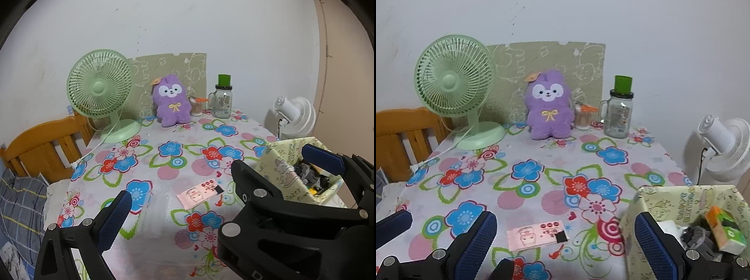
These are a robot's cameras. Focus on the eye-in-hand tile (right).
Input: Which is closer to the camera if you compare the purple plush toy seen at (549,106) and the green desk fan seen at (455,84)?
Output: The nearer one is the green desk fan.
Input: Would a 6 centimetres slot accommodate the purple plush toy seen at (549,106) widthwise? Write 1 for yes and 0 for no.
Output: 0
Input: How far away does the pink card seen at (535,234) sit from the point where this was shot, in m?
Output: About 0.282 metres from the camera.
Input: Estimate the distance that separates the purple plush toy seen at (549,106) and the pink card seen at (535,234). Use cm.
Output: ~36.6 centimetres
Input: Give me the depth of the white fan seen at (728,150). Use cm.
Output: Roughly 56.4 centimetres.
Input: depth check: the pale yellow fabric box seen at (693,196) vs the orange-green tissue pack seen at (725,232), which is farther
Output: The pale yellow fabric box, I'd say.
